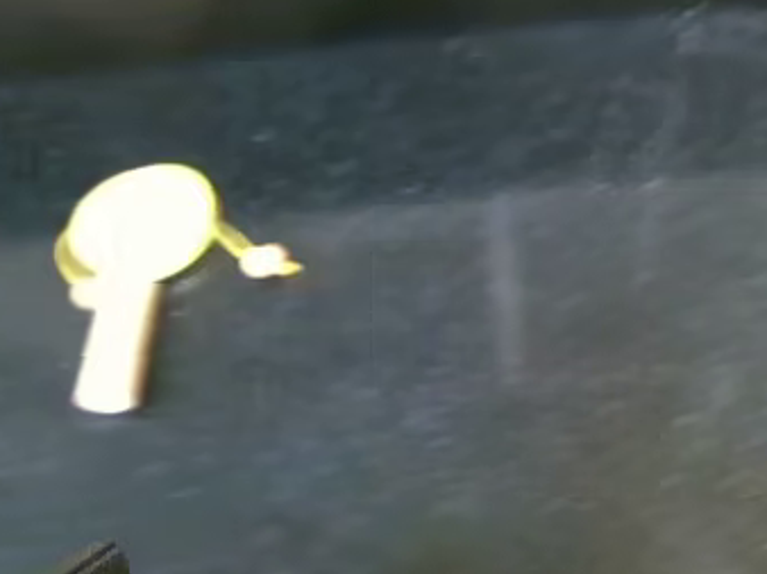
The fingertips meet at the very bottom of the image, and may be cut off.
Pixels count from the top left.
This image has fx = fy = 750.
Where's the wooden handle relative to the claw, left or right?

left

Checking: how far is the wooden handle from my camera right now, in centimeters?

26.1 centimetres

